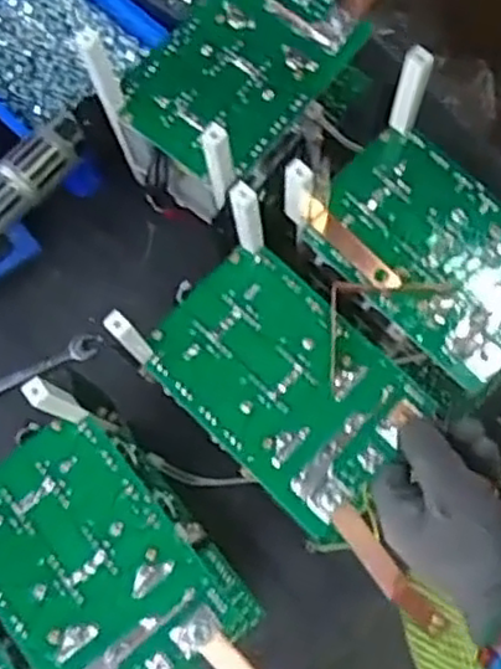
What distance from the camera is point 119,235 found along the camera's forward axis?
2.180 feet

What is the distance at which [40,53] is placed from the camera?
2.248 feet

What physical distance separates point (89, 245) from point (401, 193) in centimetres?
27.1

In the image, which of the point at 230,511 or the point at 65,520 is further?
the point at 230,511

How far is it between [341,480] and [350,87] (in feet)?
1.08

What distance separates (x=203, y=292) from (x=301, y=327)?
6.8cm

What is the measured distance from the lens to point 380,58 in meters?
0.66

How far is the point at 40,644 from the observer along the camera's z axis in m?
0.48

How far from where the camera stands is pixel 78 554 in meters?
0.49

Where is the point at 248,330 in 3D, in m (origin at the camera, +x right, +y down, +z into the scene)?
(-0.001, -0.003, 0.517)

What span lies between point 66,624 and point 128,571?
0.151ft

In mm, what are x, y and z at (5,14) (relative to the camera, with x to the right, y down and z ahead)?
(-209, -274, 682)

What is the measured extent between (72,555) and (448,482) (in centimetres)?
22.7

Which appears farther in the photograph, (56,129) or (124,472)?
(56,129)

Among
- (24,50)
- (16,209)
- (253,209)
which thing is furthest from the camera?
(24,50)

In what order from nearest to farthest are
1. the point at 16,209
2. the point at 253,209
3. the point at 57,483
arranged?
the point at 253,209 < the point at 57,483 < the point at 16,209

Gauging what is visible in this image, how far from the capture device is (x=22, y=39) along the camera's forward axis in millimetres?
685

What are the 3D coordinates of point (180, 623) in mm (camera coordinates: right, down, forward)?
(-41, 169, 483)

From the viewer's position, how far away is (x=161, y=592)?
0.49 meters

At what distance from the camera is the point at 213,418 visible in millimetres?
507

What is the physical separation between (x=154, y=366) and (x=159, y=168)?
0.16 meters

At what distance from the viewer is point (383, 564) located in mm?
490
